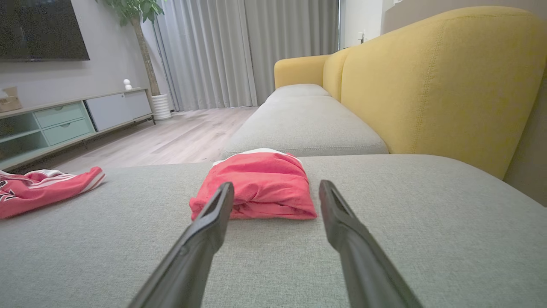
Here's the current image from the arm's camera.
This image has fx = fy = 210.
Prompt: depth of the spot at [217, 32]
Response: about 131.7 inches

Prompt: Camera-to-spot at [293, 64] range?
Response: about 104.9 inches

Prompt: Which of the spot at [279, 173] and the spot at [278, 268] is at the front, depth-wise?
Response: the spot at [278, 268]

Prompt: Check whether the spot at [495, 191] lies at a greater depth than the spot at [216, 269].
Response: yes

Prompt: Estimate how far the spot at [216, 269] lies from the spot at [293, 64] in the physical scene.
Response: about 112.6 inches

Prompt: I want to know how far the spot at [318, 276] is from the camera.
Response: about 8.2 inches

